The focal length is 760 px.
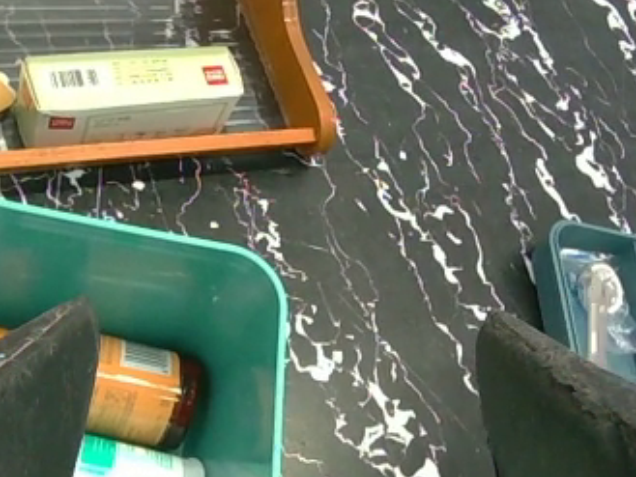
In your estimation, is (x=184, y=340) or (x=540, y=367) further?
(x=184, y=340)

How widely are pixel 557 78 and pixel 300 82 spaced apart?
270mm

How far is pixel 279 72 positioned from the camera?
0.496 m

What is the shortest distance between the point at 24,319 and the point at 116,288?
0.054 meters

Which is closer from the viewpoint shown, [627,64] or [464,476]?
[464,476]

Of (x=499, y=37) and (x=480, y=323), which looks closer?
(x=480, y=323)

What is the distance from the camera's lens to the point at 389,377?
43.8 centimetres

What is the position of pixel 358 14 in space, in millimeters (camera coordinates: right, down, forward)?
(31, -171, 578)

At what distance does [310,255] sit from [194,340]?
13.2cm

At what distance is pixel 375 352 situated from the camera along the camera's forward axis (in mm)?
442

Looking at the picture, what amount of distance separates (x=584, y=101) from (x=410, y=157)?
201mm

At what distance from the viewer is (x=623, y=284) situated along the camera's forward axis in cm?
54.2

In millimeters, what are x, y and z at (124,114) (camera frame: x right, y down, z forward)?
(-101, -64, 391)

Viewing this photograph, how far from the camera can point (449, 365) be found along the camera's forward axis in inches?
18.05

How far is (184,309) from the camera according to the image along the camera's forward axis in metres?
0.323

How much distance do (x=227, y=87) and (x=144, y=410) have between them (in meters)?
0.181

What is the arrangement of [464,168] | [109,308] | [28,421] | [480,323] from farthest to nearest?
1. [464,168]
2. [480,323]
3. [109,308]
4. [28,421]

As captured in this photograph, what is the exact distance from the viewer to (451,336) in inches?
18.46

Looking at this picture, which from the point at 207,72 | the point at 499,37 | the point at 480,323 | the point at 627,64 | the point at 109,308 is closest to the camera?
the point at 109,308

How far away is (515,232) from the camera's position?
534mm

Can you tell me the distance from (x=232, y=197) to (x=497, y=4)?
33.9 cm

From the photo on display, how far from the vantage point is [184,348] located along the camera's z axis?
13.63 inches

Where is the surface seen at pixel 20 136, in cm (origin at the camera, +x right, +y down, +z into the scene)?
(-16.2, -5.6, 40.5)
